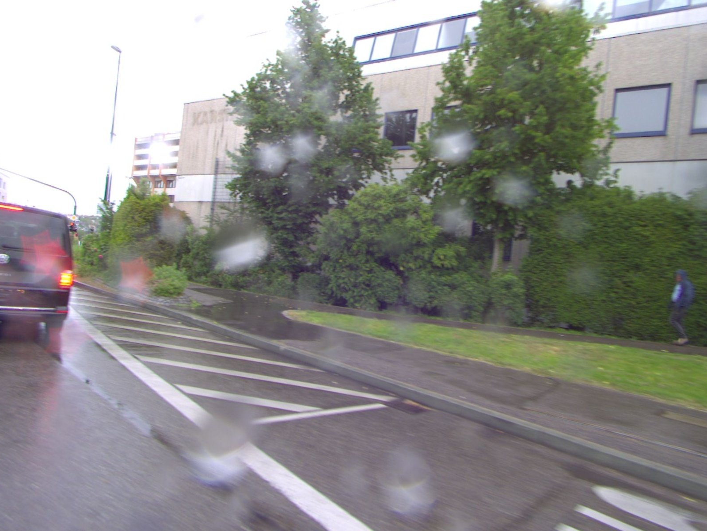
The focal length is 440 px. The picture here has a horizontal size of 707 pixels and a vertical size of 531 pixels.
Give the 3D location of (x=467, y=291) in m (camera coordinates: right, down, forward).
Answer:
(3.69, 0.80, 14.17)

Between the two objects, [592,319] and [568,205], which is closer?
[592,319]

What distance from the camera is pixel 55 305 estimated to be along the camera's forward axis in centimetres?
638

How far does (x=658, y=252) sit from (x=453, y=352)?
6.93 m

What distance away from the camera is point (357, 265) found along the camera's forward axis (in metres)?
16.2

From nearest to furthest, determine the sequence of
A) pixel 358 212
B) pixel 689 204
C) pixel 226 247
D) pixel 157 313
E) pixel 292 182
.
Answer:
1. pixel 157 313
2. pixel 689 204
3. pixel 358 212
4. pixel 292 182
5. pixel 226 247

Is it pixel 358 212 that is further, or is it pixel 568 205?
pixel 358 212

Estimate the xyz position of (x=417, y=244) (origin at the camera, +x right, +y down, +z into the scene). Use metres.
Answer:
(2.26, -0.69, 15.53)

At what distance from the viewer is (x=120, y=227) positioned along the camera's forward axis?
584 inches

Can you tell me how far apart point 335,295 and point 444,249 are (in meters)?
4.52

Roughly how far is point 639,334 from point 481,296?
4.34 m

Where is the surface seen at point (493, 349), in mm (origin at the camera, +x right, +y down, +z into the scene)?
(3083, 1783, 9649)

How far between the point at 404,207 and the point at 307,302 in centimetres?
528

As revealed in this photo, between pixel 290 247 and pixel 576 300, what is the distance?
11343 millimetres

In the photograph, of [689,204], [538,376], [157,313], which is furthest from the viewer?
[689,204]

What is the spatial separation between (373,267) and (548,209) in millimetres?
6085

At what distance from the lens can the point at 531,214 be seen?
13.7 m

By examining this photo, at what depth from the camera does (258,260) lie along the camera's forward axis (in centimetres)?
2034

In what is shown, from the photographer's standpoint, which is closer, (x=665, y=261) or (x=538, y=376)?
(x=538, y=376)

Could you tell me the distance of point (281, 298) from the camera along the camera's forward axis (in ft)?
58.5

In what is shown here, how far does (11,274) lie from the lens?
19.8 feet

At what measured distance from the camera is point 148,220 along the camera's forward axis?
14.5 m

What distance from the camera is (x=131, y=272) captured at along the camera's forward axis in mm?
13795
